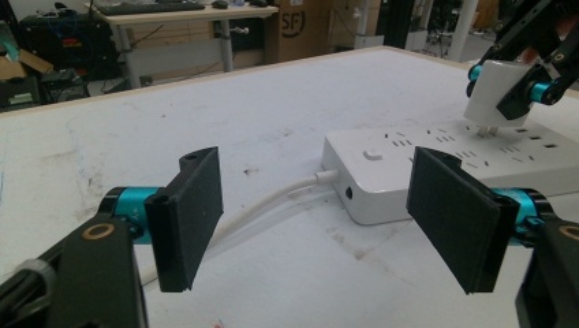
distance the power strip at (389, 175) and pixel (335, 97)
Answer in millimetres. A rough figure will do. Answer: roughly 221 mm
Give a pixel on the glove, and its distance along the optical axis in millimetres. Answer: not in frame
Say the depth of pixel (369, 92). Answer in millimetres. A rough figure will do. Answer: roughly 427 mm
How far away from the viewer does pixel (417, 187) sit (millimetres)? A rough figure will do. Answer: roughly 116 mm
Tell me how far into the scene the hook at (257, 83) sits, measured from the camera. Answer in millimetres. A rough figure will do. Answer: no hook in view
Find a charger. Give the pixel, then the depth in millimetres. Answer: (493, 88), 230 mm
